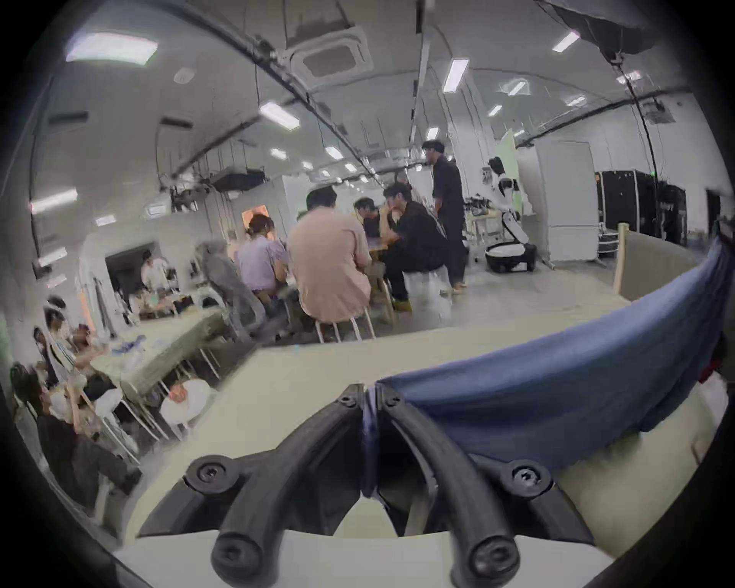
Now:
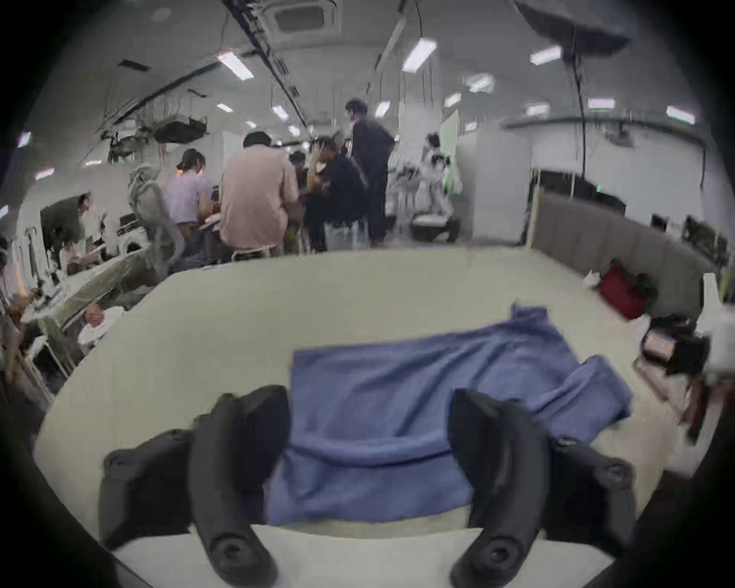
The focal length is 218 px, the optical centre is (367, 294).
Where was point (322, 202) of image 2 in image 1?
[401, 258]
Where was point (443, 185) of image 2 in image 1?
[514, 211]
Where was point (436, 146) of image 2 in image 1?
[501, 172]
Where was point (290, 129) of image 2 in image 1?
[346, 166]
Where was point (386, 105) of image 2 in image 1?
[435, 129]
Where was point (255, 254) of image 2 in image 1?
[341, 325]
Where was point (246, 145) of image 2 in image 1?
[309, 206]
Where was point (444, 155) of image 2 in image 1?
[511, 181]
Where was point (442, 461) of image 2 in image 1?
out of view
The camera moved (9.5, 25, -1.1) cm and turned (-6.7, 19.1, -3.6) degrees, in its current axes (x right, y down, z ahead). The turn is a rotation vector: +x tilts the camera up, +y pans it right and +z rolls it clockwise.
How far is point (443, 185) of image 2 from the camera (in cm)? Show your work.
In image 1: (514, 211)
Lens distortion: too large to triangulate
Depth by eye ≈ 273.8 cm
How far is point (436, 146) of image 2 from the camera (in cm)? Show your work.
In image 1: (501, 172)
Lens distortion: too large to triangulate
Depth by eye ≈ 243.8 cm
